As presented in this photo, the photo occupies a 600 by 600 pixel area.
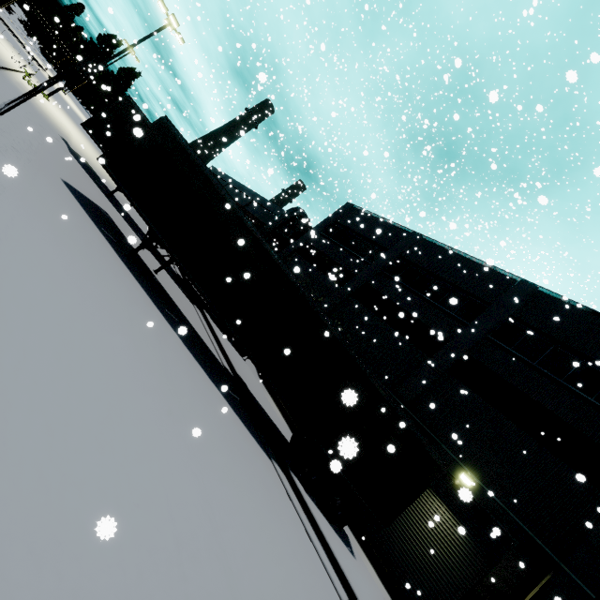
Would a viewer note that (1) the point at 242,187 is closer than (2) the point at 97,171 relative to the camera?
No

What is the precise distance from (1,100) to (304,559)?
16.1 m

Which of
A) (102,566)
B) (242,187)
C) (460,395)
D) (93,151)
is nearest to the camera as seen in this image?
(102,566)

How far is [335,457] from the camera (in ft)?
30.5

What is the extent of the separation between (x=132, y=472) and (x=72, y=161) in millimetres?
15668

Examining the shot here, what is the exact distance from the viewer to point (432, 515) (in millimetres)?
12477

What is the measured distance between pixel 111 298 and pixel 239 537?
5606 millimetres

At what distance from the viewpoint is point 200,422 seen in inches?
261

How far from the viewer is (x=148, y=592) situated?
2.92 metres

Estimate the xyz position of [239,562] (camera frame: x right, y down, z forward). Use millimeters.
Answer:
(-894, 3890, 4438)

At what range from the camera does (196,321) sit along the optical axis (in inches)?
539

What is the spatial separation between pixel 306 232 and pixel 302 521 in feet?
75.7

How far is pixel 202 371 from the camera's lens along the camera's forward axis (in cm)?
932

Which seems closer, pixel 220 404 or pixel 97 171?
pixel 220 404

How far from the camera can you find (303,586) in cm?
565

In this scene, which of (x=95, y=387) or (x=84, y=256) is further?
(x=84, y=256)

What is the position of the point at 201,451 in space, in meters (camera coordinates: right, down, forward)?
(-1.89, 2.90, 5.75)

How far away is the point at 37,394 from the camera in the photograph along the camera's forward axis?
3.36 m

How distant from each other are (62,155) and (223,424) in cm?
1357

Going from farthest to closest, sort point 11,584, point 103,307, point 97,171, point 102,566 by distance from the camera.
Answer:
point 97,171
point 103,307
point 102,566
point 11,584

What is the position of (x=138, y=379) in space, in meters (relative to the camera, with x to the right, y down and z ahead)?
(-2.98, 1.46, 5.54)

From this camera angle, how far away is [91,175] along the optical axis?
1560 centimetres

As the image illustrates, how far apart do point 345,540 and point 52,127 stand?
21.3 m
